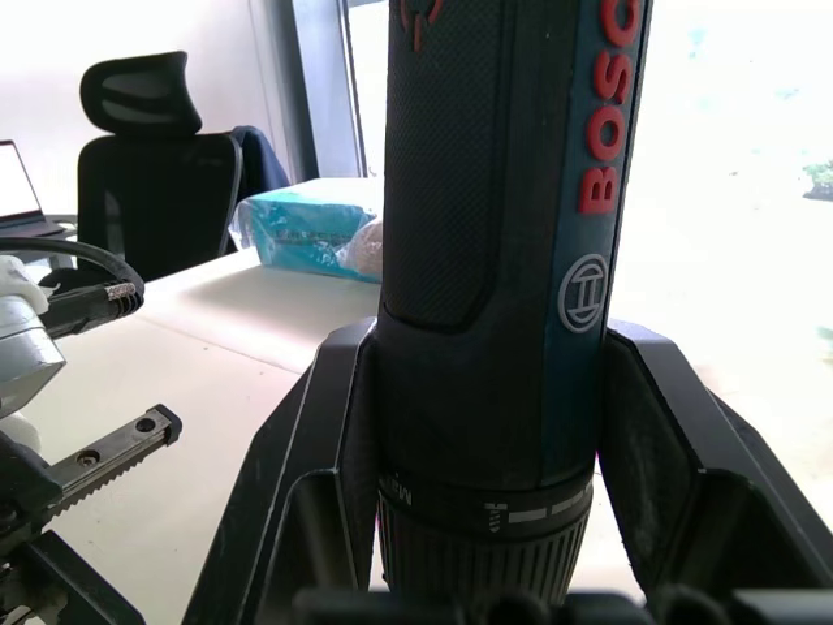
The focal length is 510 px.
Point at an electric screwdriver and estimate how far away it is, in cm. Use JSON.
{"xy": [513, 94], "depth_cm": 6.0}
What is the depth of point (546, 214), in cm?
6.4
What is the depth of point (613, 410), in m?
0.076
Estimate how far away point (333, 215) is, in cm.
57.0
